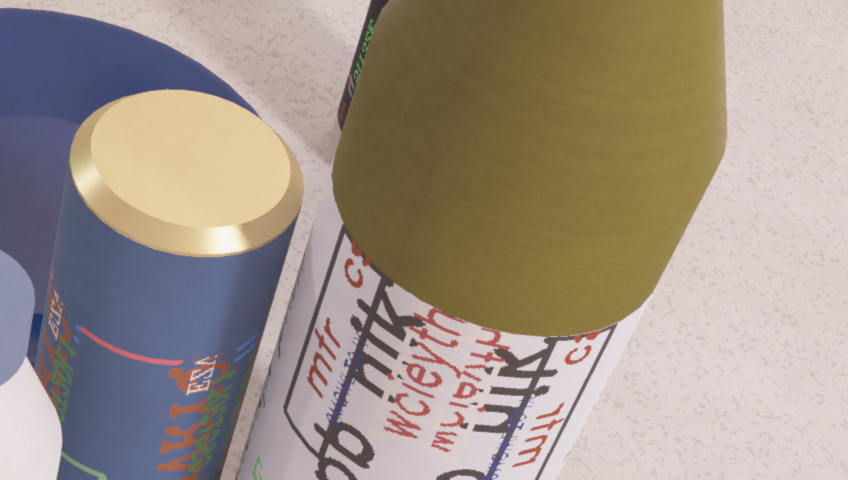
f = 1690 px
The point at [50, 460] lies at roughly 0.349 meters from the camera.
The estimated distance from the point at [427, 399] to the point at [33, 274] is 0.199 meters.
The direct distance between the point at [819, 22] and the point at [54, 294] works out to 0.451 meters.
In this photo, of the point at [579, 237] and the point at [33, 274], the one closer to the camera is the point at [579, 237].
